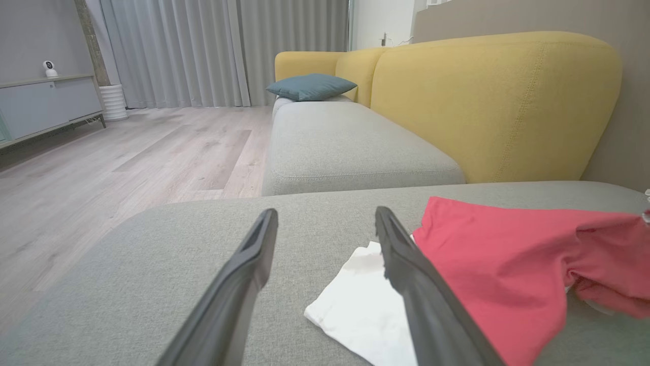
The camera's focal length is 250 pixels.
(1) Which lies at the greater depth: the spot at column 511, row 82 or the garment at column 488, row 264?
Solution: The spot at column 511, row 82
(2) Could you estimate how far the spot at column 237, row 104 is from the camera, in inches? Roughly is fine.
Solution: 137 in
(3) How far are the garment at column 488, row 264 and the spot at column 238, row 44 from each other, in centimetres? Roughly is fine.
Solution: 377 cm
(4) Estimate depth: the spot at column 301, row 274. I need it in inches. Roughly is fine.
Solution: 11 in
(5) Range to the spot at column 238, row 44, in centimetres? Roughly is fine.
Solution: 315 cm
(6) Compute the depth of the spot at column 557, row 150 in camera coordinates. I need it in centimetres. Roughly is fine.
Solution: 61 cm
